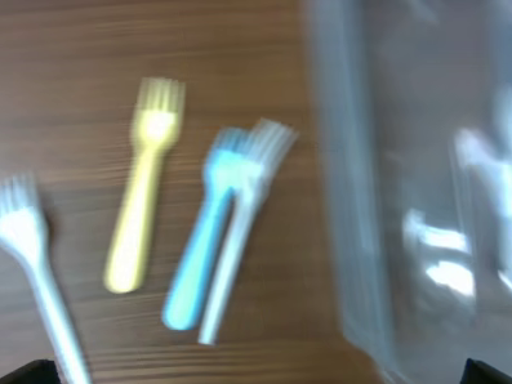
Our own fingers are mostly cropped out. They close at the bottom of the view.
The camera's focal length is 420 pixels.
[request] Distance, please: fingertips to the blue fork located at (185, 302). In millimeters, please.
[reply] The gap is 215mm.
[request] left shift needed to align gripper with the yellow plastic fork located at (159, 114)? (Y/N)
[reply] Y
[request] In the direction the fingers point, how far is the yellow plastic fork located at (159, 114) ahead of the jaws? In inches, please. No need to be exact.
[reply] Approx. 10in.
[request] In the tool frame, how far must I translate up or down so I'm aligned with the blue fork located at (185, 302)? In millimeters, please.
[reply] The gripper should go 106mm down.
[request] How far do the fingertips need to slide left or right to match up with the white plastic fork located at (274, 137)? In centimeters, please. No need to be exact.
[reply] Approximately 1cm to the right.
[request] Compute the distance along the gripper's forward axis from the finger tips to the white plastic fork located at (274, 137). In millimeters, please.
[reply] 259mm ahead.
